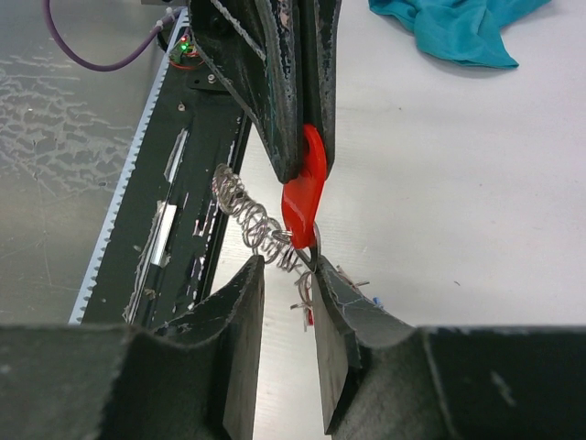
red tag position in the image = (305, 190)
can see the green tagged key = no
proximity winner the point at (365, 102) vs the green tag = not in this picture
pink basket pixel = no pink basket in this image
